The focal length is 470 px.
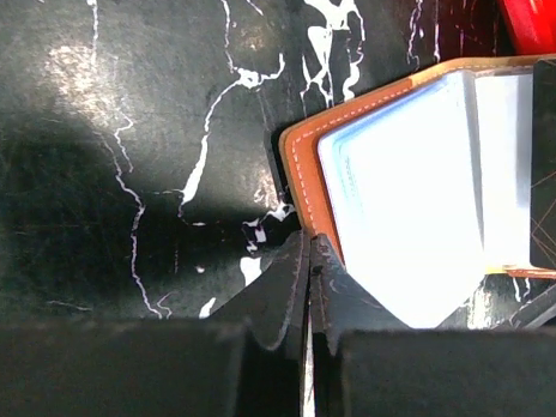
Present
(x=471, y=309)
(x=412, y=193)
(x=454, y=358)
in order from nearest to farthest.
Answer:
(x=454, y=358)
(x=412, y=193)
(x=471, y=309)

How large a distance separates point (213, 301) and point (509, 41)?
0.162 meters

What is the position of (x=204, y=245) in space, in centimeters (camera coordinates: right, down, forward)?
(-2.1, 1.0, 13.9)

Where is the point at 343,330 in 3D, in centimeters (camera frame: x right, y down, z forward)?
(1.1, 2.0, 7.6)

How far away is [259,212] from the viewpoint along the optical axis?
146 millimetres

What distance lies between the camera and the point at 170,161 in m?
0.126

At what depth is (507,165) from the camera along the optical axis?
0.168 metres

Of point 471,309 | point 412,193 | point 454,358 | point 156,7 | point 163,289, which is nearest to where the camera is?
point 454,358

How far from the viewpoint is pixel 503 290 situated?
0.792ft

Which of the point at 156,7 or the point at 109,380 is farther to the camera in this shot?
the point at 156,7

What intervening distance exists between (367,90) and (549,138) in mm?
65

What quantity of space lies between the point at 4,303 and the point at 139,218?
0.036 metres

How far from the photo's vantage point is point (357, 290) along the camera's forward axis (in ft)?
0.315

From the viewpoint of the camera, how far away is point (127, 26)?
111mm

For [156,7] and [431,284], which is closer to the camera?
[156,7]

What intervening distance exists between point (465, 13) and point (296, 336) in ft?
0.502

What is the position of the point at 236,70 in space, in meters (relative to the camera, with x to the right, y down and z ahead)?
(-0.011, -0.038, 0.129)

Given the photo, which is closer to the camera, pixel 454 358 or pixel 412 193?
pixel 454 358

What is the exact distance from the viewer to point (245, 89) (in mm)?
132

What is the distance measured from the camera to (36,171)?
11.0 cm

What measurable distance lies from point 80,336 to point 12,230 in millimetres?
89

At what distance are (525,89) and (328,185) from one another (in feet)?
0.254

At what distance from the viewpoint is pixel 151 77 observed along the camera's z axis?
118mm
